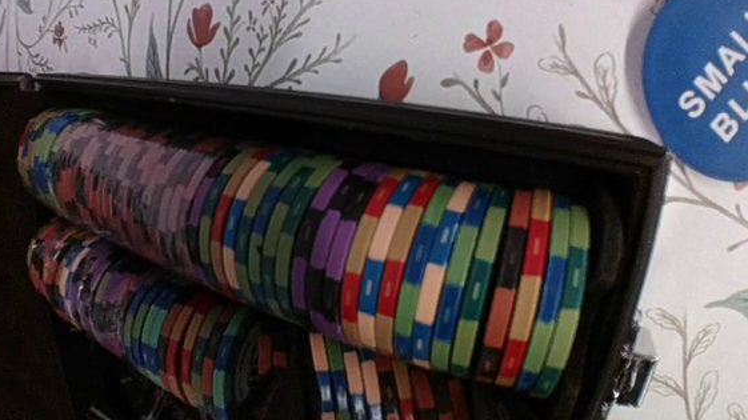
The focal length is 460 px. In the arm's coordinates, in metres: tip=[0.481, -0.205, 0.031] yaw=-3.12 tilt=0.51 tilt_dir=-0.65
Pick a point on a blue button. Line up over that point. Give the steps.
Blue button: pixel (728, 51)
Going straight down, the gripper lands at: (383, 387)
Error right in the image ≈ 0.072 m
Error up in the image ≈ 0.076 m
Image right, in the arm's axes = (cos(yaw), sin(yaw)) = (cos(-3.12), sin(-3.12)) = (-1.000, -0.022)
Image up, in the arm's axes = (-sin(yaw), cos(yaw)) = (0.022, -1.000)
Move = error right * image right + error up * image up = 0.072 * (-1.000, -0.022) + 0.076 * (0.022, -1.000) = (-0.070, -0.078) m
New position = tip + move = (0.481, -0.205) + (-0.070, -0.078) = (0.411, -0.283) m
Distance to move = sqrt((-0.070)^2 + (-0.078)^2) = 0.105 m
Lined up before moving (within 0.02 m)? 0.105 >= 0.02, so no
